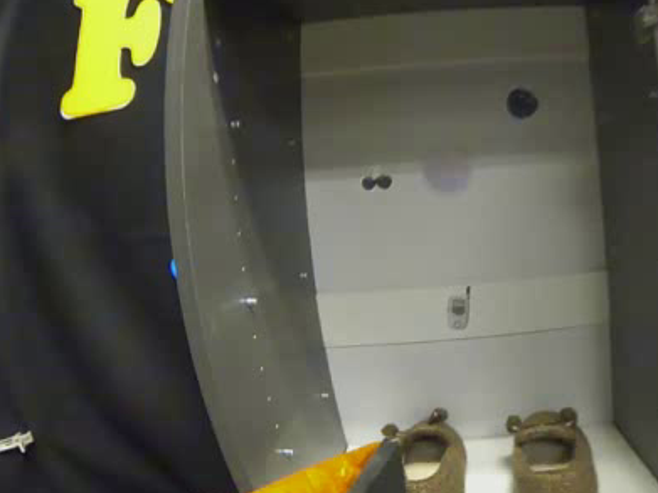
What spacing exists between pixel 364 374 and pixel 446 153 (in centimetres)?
32.3

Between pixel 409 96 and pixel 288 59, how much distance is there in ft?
0.504

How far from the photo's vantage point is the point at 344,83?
25.29 inches

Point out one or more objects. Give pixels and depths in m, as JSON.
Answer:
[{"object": "grey shoe cabinet", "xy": [236, 259], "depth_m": 0.449}]

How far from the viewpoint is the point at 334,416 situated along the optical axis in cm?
66.0

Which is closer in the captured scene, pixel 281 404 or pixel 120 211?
pixel 281 404

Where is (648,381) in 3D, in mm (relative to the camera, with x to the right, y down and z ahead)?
(299, 159, 458)

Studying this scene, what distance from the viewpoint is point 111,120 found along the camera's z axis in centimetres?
97.9

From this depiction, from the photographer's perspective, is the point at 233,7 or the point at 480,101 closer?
the point at 233,7

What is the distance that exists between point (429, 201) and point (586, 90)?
0.244m

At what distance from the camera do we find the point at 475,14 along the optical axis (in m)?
0.596

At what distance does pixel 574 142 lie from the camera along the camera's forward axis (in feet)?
1.932

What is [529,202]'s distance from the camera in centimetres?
60.6

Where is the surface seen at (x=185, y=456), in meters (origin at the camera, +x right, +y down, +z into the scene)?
(-0.318, 0.462, 1.004)

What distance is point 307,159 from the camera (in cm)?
66.0

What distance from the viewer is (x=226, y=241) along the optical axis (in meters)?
0.432

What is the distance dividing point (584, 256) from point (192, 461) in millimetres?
859

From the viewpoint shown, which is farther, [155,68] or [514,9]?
[155,68]
